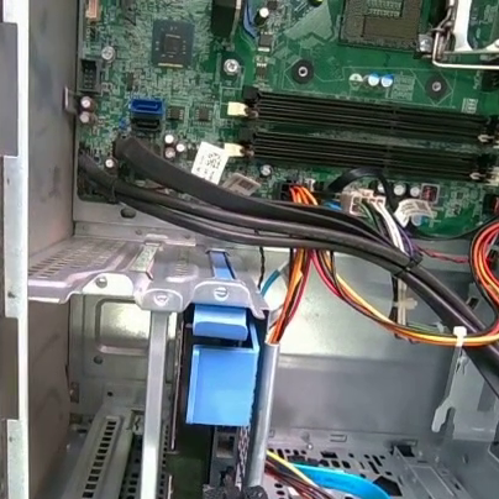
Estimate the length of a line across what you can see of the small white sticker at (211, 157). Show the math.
True span ≈ 1.5 cm
Edge pixels: (204, 178), (216, 145)
Apparent span = √((216 - 204)² + (178 - 145)²) = 35 px
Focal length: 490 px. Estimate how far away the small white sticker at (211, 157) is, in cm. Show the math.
Distance = focal length × true span / apparent span = 490 × 1.5 / 35 = 21.0 cm
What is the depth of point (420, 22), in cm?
25.9
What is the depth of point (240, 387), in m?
0.16
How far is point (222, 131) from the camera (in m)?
0.27
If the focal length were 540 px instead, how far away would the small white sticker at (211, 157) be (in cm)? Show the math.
Distance = focal length × true span / apparent span = 540 × 1.5 / 35 = 23.1 cm
